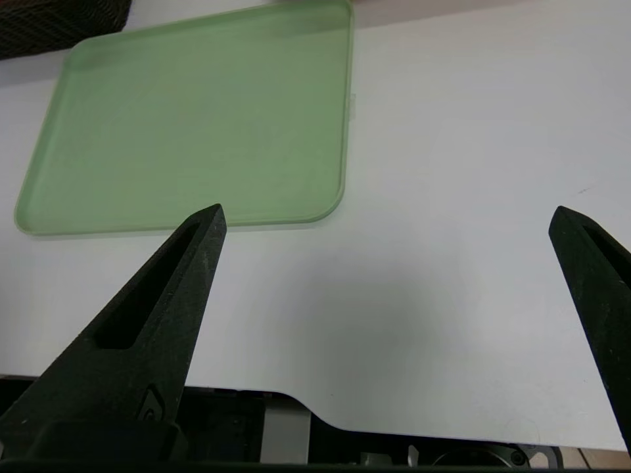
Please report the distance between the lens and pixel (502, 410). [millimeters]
291 mm
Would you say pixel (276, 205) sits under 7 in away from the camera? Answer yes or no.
No
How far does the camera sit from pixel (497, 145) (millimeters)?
359 mm
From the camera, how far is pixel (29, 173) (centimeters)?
51.6 cm
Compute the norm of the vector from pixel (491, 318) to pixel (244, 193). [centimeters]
25.1 cm
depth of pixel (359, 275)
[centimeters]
35.9 cm
